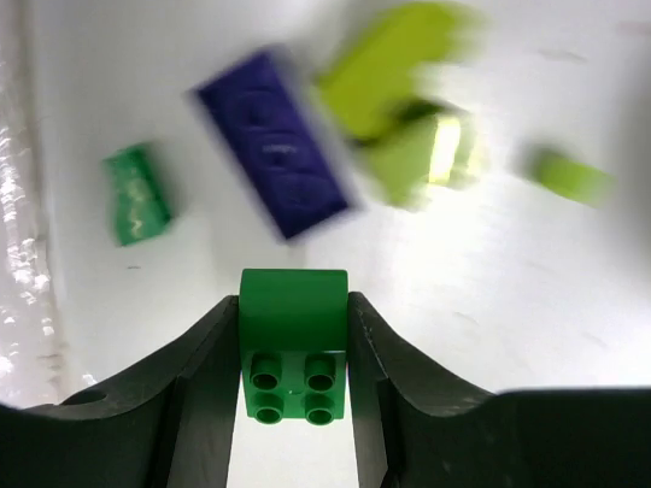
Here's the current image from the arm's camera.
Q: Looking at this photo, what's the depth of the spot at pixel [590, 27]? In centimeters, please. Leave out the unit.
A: 16.7
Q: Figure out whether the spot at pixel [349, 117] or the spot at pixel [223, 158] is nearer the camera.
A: spot at pixel [349, 117]
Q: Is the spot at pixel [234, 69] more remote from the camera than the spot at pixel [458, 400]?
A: Yes
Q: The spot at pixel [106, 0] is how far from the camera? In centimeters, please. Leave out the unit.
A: 15.5
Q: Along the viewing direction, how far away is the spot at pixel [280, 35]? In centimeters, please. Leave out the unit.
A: 16.3
